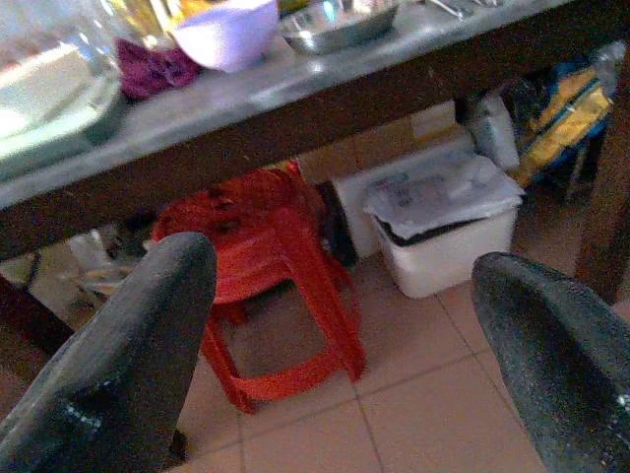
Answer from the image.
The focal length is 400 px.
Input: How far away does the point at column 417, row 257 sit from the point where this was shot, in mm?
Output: 954 millimetres
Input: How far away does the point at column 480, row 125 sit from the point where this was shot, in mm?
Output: 1055 millimetres
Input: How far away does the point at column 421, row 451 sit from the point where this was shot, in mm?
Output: 798 millimetres
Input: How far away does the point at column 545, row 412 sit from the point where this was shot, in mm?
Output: 74 millimetres
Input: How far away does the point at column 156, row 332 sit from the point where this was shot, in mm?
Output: 66 millimetres
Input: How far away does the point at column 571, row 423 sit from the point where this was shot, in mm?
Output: 67 millimetres
